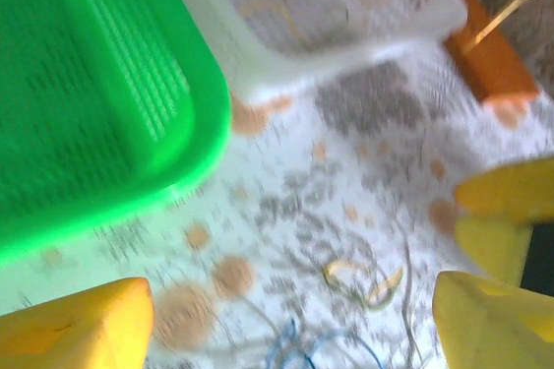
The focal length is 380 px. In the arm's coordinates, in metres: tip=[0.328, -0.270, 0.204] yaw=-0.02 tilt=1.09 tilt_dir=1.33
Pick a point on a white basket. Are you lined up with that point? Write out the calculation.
White basket: at (351, 55)
Going straight down, the gripper lands at: (181, 365)
Error right in the picture ≈ 0.074 m
Error up in the picture ≈ 0.184 m
Picture right, in the arm's axes = (cos(yaw), sin(yaw)) = (cos(-0.02), sin(-0.02)) = (1.000, -0.020)
Picture up, in the arm's axes = (-sin(yaw), cos(yaw)) = (0.020, 1.000)
Move = error right * picture right + error up * picture up = 0.074 * (1.000, -0.020) + 0.184 * (0.020, 1.000) = (0.078, 0.183) m
Target = tip + move = (0.328, -0.270) + (0.078, 0.183) = (0.406, -0.087) m
Distance to move = sqrt(0.078^2 + 0.183^2) = 0.199 m
Lined up (within 0.02 m)? 0.199 >= 0.02, so no
